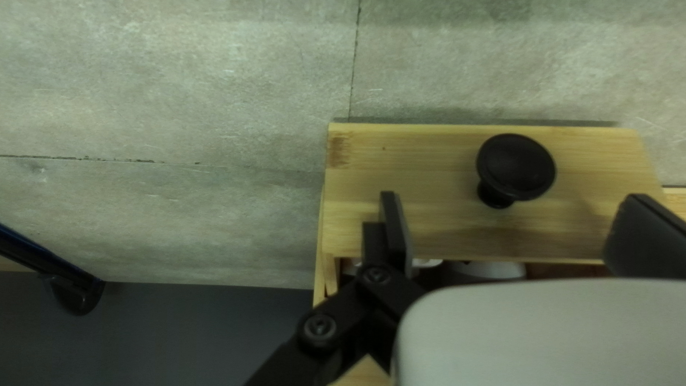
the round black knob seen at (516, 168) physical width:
1.3 inches
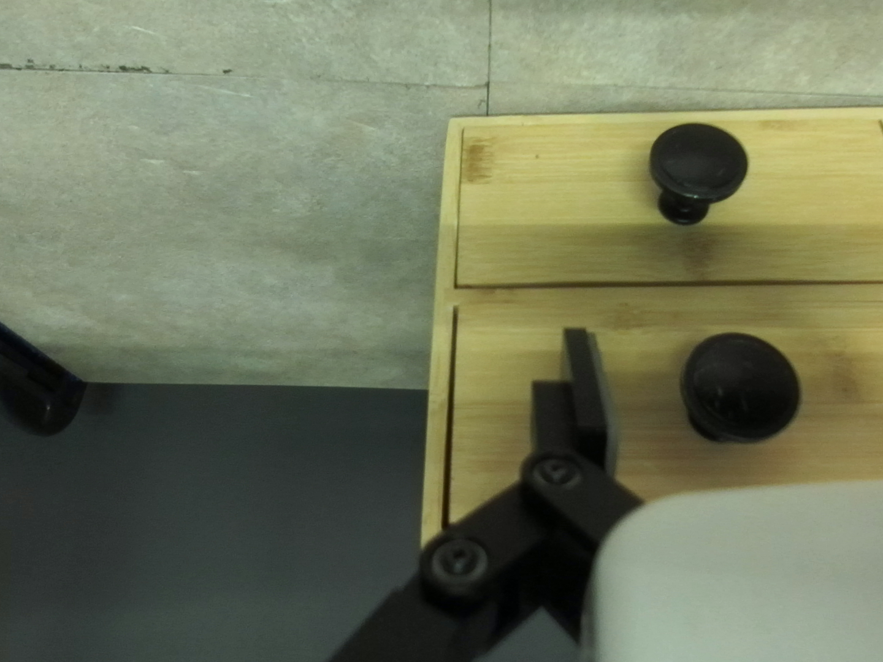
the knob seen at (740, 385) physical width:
1.2 inches
